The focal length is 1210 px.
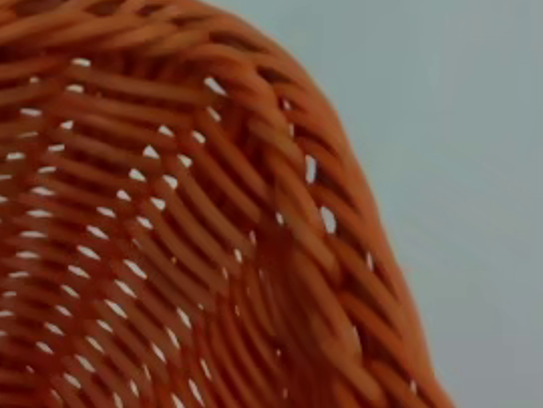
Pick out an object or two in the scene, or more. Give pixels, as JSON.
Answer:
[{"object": "basket", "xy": [105, 214]}]

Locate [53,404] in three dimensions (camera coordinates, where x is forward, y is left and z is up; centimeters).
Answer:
(30.1, 5.4, -4.9)

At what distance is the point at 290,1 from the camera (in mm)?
479

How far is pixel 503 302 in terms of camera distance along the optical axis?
0.35 metres

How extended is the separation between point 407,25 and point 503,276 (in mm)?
104

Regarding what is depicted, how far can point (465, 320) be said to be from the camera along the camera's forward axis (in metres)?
0.36

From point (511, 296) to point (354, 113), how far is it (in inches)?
4.05

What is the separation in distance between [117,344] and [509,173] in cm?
13.9

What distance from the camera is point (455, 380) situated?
14.14 inches

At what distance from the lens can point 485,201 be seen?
1.206 feet

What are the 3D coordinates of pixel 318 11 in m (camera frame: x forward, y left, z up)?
(0.462, -0.018, 0.073)

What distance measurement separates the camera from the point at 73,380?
294mm

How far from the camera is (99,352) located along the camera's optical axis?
28.6 cm

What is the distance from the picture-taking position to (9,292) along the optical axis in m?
0.28
